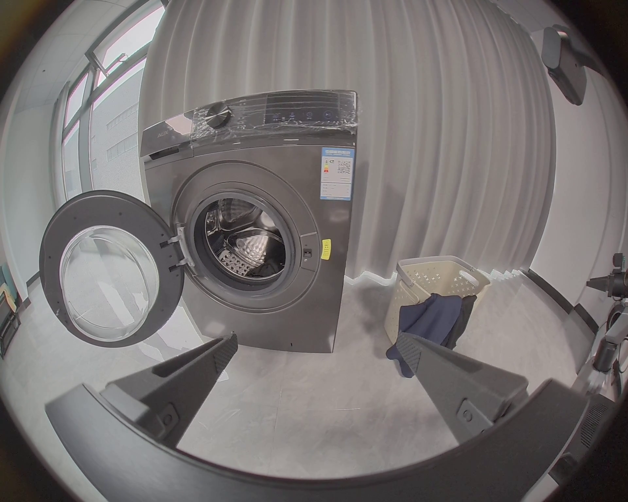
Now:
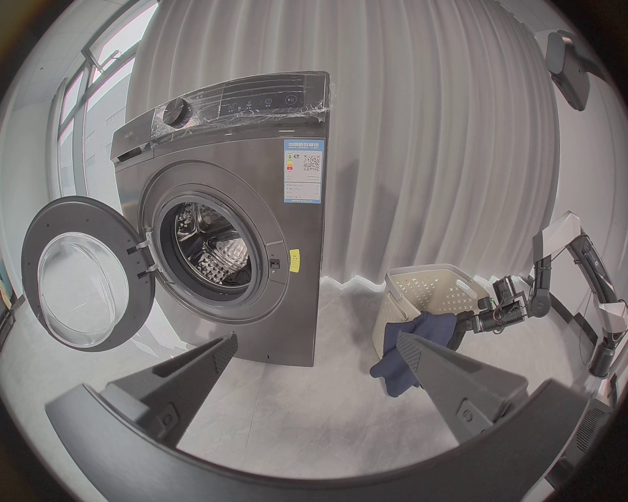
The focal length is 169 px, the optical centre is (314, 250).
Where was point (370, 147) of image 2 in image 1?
[378, 150]
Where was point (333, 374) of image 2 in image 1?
[351, 359]
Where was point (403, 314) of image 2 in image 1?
[414, 297]
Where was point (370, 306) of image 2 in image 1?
[380, 298]
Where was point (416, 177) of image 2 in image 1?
[420, 177]
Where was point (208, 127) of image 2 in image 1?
[253, 133]
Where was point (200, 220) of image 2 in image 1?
[221, 218]
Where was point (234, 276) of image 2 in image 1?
[257, 270]
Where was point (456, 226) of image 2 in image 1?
[458, 222]
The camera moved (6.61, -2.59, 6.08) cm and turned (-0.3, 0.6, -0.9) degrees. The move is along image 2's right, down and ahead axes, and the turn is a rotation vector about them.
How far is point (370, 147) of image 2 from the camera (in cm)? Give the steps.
Same point in image 1: (378, 150)
Lens distortion: too large to triangulate
Estimated depth ≈ 72.2 cm
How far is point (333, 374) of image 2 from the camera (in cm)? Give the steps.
Same point in image 1: (351, 359)
Lens distortion: too large to triangulate
Estimated depth ≈ 55.1 cm
